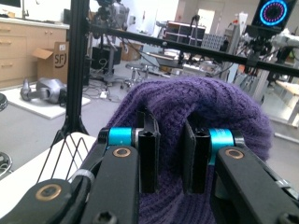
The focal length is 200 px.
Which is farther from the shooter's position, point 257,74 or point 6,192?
point 257,74

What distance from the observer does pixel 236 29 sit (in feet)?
7.78

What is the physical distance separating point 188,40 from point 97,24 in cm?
176.6

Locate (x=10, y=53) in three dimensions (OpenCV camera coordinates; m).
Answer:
(-1.766, -0.744, 2.528)

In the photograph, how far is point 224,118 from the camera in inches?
3.87

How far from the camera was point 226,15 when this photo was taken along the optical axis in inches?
169.92

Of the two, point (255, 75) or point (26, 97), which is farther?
point (255, 75)

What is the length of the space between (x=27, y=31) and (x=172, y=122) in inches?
127.54

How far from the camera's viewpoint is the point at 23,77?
2.79 metres

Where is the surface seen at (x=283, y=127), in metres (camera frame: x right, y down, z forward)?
(2.146, 0.247, 3.263)

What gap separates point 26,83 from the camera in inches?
95.68

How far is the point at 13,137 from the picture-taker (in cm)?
168.1

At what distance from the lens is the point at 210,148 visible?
0.08 m

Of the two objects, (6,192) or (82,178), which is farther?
(6,192)

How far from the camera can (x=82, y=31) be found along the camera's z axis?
1.26 metres

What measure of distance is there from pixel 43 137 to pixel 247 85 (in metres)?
2.71

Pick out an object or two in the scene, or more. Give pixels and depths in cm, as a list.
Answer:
- hat [200, 106]: 9.5 cm

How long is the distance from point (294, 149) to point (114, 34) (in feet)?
8.61
